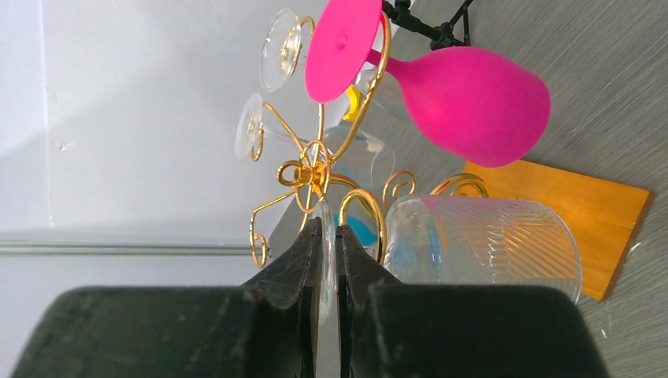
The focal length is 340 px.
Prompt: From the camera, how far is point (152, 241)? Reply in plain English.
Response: About 101.7 cm.

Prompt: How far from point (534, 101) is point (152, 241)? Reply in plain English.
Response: My estimate is 106.7 cm.

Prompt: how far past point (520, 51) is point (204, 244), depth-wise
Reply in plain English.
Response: 64.2 cm farther.

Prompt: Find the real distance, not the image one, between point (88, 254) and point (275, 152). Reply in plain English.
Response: 60.0 cm

